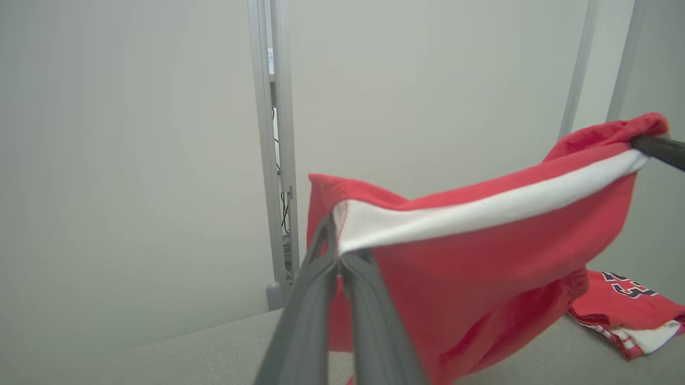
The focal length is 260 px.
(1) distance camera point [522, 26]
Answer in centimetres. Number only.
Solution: 74.3
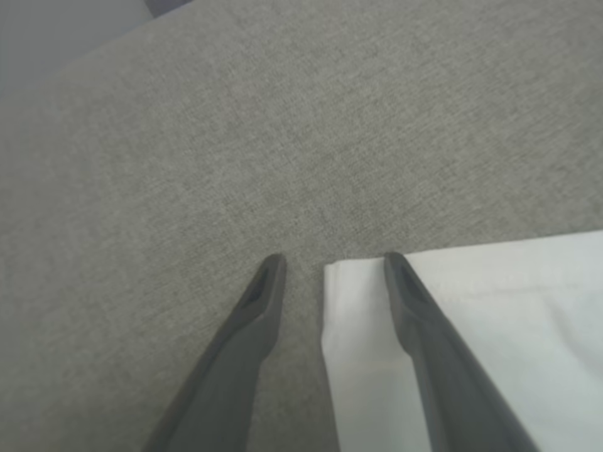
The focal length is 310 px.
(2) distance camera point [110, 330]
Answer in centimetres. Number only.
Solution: 9.3
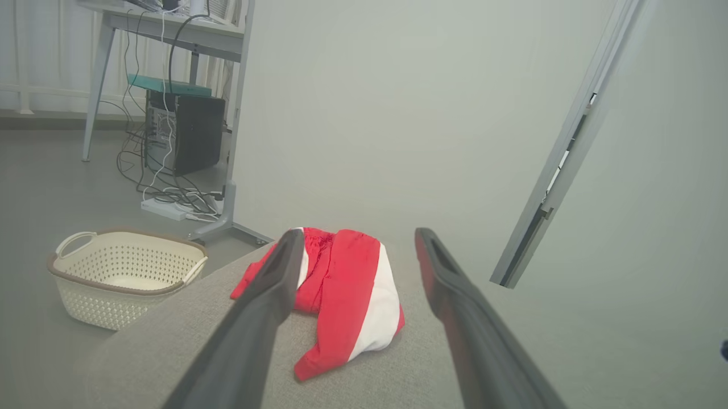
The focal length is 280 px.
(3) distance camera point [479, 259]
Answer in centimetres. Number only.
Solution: 78.8
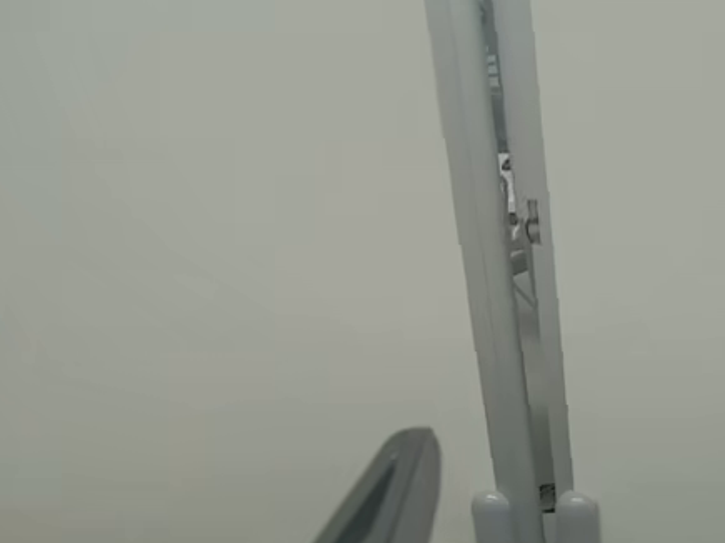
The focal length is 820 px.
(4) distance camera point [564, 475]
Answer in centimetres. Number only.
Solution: 67.7
